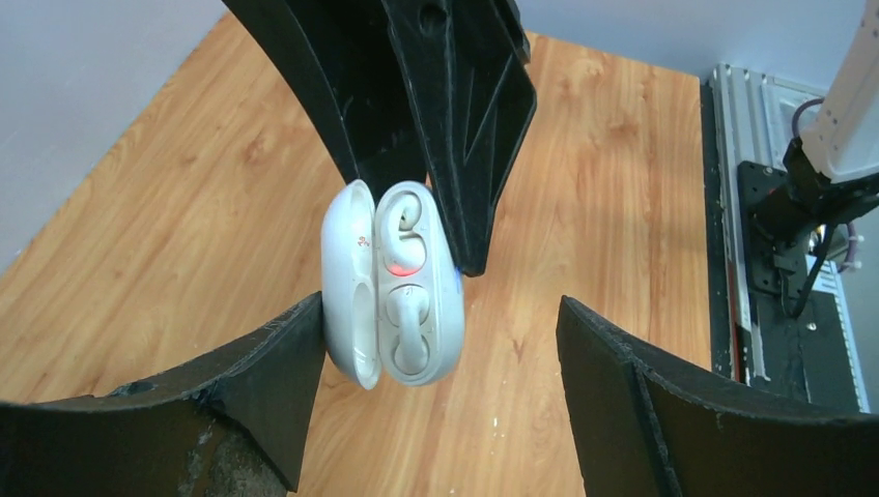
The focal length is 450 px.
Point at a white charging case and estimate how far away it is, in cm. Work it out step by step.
Location: (361, 333)
Endpoints: (386, 193), (398, 381)
Span in pixels = sqrt((398 - 386)**2 + (381 - 193)**2) = 188 px
Actual span ~ 6.1 cm
Distance from the camera = focal length * actual span / span in pixels = 450 * 6.1 / 188 = 14.6 cm
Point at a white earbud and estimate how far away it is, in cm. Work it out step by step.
Location: (407, 299)
Endpoints: (408, 285), (408, 374)
Span in pixels = 374 - 285 = 89 px
Actual span ~ 2.9 cm
Distance from the camera = focal length * actual span / span in pixels = 450 * 2.9 / 89 = 14.7 cm
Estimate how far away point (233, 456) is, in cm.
8.0
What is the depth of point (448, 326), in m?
0.147
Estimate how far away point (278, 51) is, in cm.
14.5
